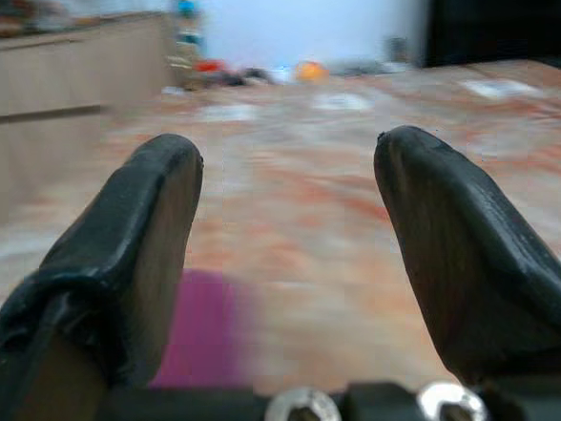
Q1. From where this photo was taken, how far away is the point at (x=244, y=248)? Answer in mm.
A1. 354 millimetres

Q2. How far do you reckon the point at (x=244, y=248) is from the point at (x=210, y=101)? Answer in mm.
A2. 635 millimetres

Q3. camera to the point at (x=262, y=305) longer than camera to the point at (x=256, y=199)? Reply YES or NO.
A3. NO

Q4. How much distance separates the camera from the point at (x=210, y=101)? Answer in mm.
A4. 901 millimetres

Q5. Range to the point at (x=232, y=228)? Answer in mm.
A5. 389 millimetres

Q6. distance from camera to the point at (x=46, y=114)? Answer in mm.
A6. 964 millimetres

